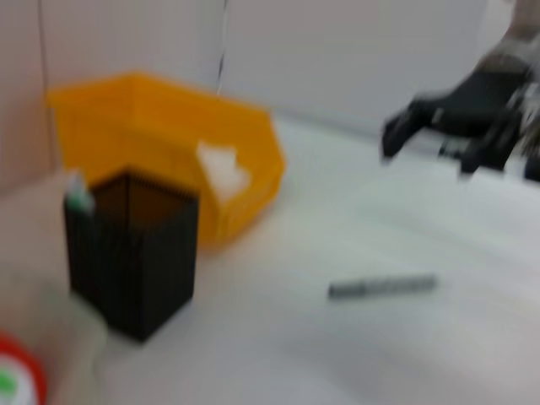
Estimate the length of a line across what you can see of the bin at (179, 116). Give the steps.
True span ≈ 24.4 cm
Edge pixels: (55, 121), (277, 191)
Apparent span = sqrt((277 - 55)^2 + (191 - 121)^2) = 233 px
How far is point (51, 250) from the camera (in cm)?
48.7
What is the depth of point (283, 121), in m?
0.878
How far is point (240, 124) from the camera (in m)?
0.577
